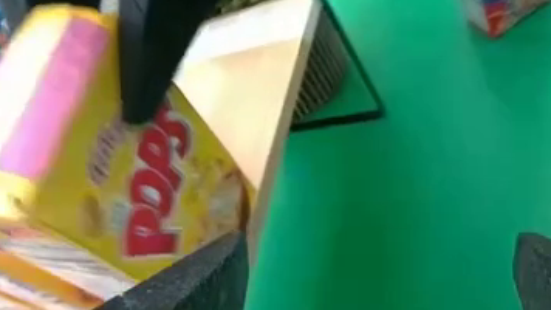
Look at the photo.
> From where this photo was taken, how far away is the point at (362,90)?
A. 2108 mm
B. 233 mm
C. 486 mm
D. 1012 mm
C.
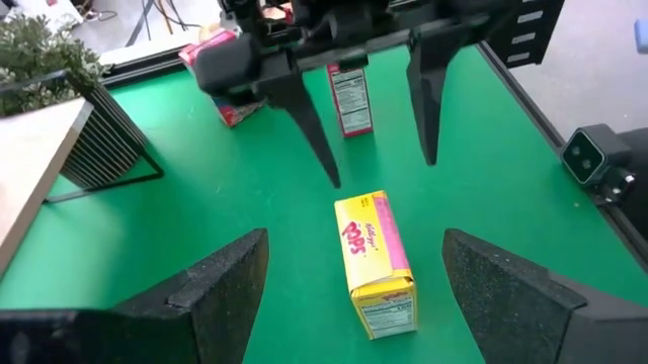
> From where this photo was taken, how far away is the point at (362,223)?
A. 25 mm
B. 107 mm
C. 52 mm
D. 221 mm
D.
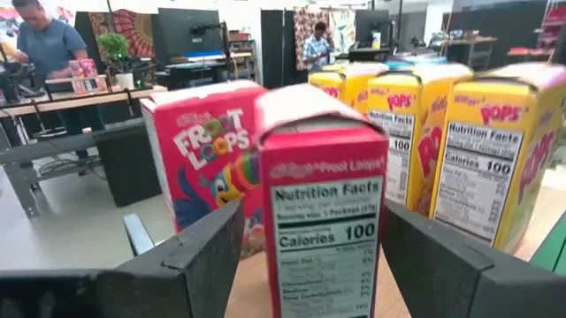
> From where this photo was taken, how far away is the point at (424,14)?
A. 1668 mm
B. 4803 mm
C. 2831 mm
B.
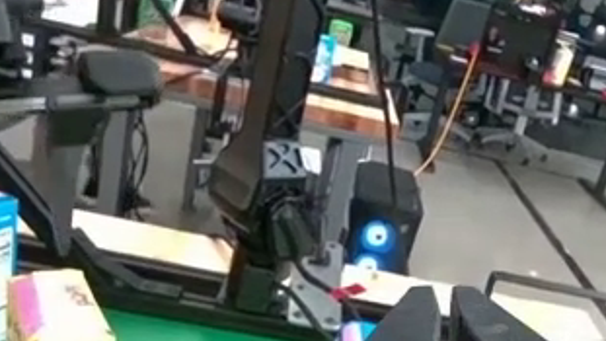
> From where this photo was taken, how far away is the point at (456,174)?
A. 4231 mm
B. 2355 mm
A.
